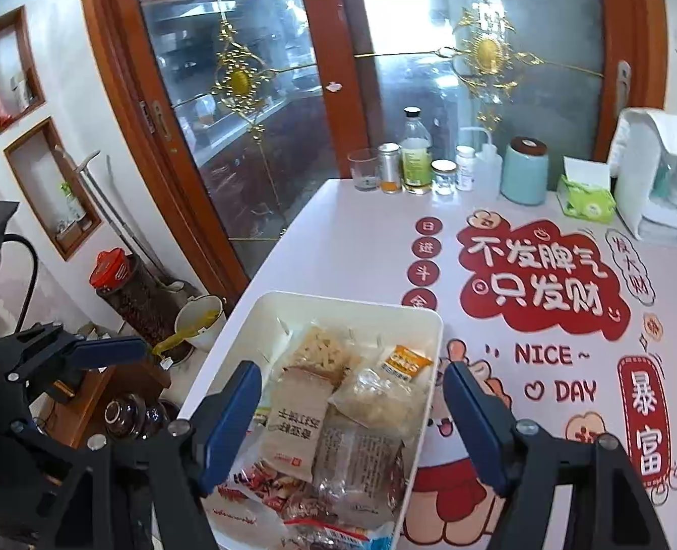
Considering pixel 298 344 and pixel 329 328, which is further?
pixel 329 328

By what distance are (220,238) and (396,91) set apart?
892 mm

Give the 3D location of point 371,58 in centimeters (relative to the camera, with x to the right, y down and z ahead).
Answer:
(6.9, -49.7, 57.6)

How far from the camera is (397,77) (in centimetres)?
59.6

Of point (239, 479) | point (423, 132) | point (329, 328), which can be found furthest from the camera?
point (423, 132)

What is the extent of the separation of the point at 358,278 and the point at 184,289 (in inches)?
46.14

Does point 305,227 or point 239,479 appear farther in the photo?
point 305,227

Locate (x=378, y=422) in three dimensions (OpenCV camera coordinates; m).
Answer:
(0.039, 0.150, 0.287)

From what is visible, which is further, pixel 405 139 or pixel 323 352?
pixel 405 139

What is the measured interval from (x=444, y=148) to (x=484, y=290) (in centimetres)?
41.0

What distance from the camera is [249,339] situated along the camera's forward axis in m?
0.388

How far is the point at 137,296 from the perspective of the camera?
110.9 cm

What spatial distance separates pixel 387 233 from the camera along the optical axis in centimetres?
59.4

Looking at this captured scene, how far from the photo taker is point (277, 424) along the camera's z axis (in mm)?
284

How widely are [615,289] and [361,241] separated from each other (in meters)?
0.500

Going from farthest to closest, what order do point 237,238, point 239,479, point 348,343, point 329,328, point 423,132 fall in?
point 237,238, point 423,132, point 329,328, point 348,343, point 239,479

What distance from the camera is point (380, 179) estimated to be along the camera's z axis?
702 mm

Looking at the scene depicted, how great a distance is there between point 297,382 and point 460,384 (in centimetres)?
24.7

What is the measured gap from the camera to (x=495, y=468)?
66 mm

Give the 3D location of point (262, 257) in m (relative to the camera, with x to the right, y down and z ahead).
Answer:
(-0.311, -0.071, 1.233)

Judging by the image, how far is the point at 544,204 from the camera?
0.581 metres

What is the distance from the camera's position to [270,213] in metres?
1.048

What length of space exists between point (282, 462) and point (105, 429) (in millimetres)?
1096
